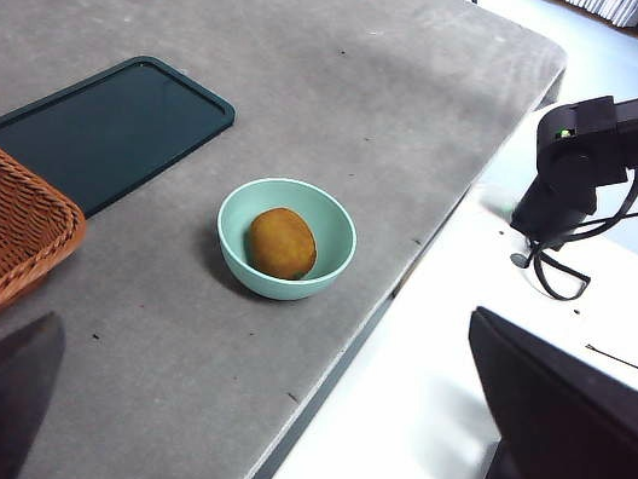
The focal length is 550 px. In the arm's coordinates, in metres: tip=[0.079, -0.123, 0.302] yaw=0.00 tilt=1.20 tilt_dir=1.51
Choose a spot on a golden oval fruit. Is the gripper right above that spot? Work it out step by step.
Golden oval fruit: at (282, 243)
Where the gripper would land: below the image
Offset right in the image: about 0.045 m
Offset up in the image: about 0.246 m
Image right, in the arm's axes = (cos(yaw), sin(yaw)) = (cos(0.00), sin(0.00)) = (1.000, 0.000)
Image up, in the arm's axes = (-sin(yaw), cos(yaw)) = (0.000, 1.000)
Move = offset right * image right + offset up * image up = 0.045 * (1.000, 0.000) + 0.246 * (0.000, 1.000) = (0.045, 0.246) m
Target = tip + move = (0.079, -0.123) + (0.045, 0.246) = (0.124, 0.123) m
Length of the move = sqrt(0.045^2 + 0.246^2) = 0.250 m
Lined up (within 0.02 m)? 0.250 >= 0.02, so no
